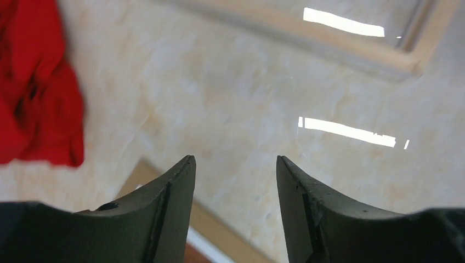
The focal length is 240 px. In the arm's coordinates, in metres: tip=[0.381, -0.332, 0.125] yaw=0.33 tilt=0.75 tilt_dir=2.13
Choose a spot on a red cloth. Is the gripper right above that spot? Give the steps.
Red cloth: at (41, 98)
Going straight down, the gripper lands at: (257, 135)
Error right in the picture ≈ -0.218 m
Error up in the picture ≈ 0.040 m
Picture right, in the arm's axes = (cos(yaw), sin(yaw)) = (cos(0.33), sin(0.33)) = (0.946, 0.324)
Picture up, in the arm's axes = (-sin(yaw), cos(yaw)) = (-0.324, 0.946)
Move = error right × picture right + error up × picture up = -0.218 × (0.946, 0.324) + 0.040 × (-0.324, 0.946) = (-0.219, -0.033) m
Goal = tip + move = (0.381, -0.332) + (-0.219, -0.033) = (0.162, -0.365) m
Distance to move = √((-0.219)² + (-0.033)²) = 0.221 m
Lined up (within 0.02 m)? 0.221 ≥ 0.02, so no
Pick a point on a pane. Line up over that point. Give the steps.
Pane: at (373, 19)
Going straight down, the gripper lands at: (257, 135)
Error right in the picture ≈ 0.106 m
Error up in the picture ≈ 0.112 m
Picture right, in the arm's axes = (cos(yaw), sin(yaw)) = (cos(0.33), sin(0.33)) = (0.946, 0.324)
Picture up, in the arm's axes = (-sin(yaw), cos(yaw)) = (-0.324, 0.946)
Move = error right × picture right + error up × picture up = 0.106 × (0.946, 0.324) + 0.112 × (-0.324, 0.946) = (0.064, 0.140) m
Goal = tip + move = (0.381, -0.332) + (0.064, 0.140) = (0.445, -0.192) m
Distance to move = √(0.064² + 0.140²) = 0.154 m
Lined up before moving (within 0.02 m)? 0.154 ≥ 0.02, so no
